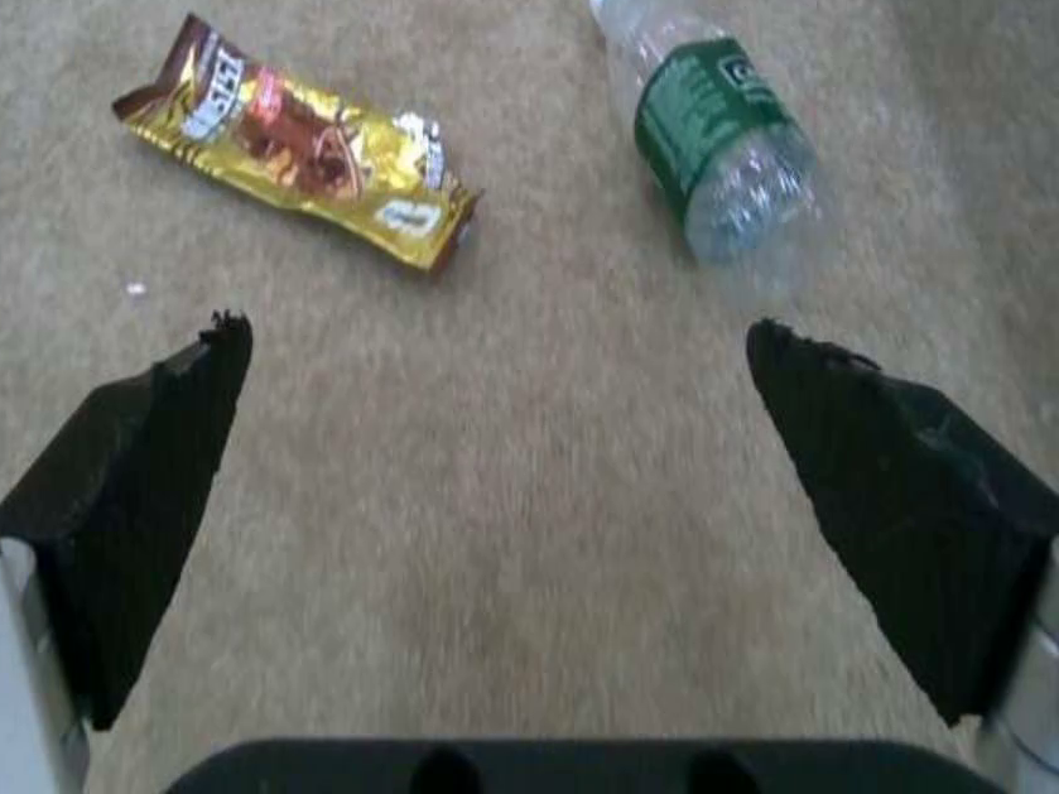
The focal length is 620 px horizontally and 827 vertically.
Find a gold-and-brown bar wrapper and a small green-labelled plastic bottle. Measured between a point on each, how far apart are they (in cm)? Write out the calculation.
Gold-and-brown bar wrapper: at (302, 142), depth ≈ 34.1 cm
Small green-labelled plastic bottle: at (718, 124), depth ≈ 25.5 cm
Gap across the image ≈ 19.5 cm
Depth gap = 34.1 - 25.5 = 8.6 cm
Straight-line distance = sqrt(gap across the image^2 + depth gap^2) = sqrt(19.5^2 + 8.6^2) = 21.3 cm
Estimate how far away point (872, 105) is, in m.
0.343
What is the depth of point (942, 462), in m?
0.080
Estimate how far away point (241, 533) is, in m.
0.251
